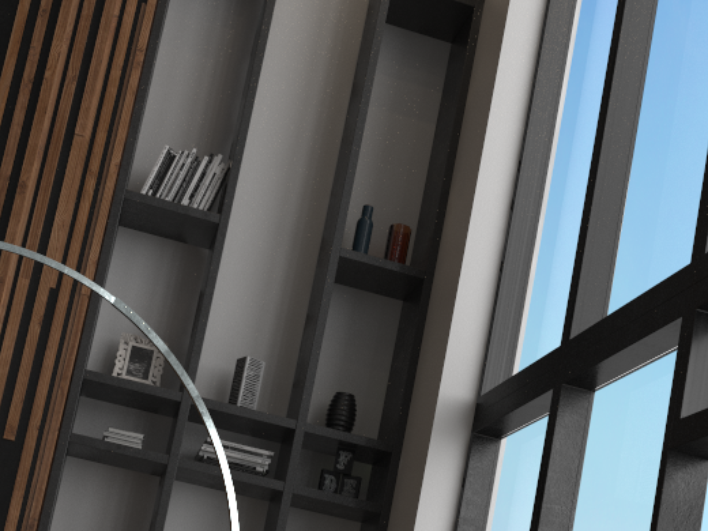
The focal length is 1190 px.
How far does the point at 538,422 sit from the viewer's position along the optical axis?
14.7 feet

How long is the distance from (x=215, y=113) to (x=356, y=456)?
5.76 feet

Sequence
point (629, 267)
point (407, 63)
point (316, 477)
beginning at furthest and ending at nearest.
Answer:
point (407, 63), point (316, 477), point (629, 267)

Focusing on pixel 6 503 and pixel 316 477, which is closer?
pixel 6 503

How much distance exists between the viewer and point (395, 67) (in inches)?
245

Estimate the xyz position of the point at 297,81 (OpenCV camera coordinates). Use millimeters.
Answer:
(-277, -857, 6063)

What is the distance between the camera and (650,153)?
4.23 metres

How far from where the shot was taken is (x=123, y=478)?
5225 mm

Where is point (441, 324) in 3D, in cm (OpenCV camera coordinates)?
(37, 25, 517)

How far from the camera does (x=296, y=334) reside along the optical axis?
565 centimetres

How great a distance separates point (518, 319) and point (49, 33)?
2294mm

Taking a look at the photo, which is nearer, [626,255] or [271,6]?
[626,255]

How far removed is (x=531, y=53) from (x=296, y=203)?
4.07 ft

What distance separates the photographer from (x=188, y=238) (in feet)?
18.4

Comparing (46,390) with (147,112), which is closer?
(46,390)

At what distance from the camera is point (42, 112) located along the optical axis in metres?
5.13

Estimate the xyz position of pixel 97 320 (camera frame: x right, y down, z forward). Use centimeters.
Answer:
(-115, 24, 540)

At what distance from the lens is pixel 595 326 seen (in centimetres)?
394

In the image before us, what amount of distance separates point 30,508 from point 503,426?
1.90 m

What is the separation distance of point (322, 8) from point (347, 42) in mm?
204

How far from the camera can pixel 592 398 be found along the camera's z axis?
4.06 meters

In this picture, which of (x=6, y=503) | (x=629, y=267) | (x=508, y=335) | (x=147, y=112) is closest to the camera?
(x=629, y=267)

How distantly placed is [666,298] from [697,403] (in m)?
0.39
